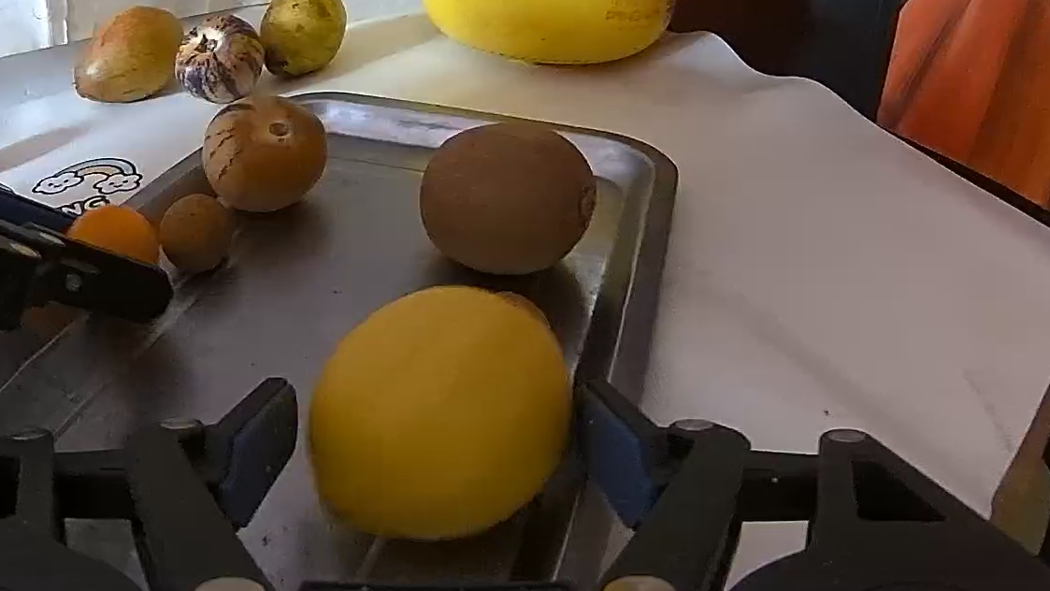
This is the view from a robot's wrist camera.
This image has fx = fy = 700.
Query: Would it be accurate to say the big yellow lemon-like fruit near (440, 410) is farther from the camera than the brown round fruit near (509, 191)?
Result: No.
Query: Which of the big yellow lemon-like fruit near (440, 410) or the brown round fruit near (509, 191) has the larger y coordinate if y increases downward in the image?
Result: The big yellow lemon-like fruit.
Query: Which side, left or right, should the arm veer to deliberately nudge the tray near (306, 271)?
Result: Left.
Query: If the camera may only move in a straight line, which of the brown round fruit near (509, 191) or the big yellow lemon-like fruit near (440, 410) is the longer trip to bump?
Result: The brown round fruit.
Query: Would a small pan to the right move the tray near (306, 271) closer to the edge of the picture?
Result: Yes.
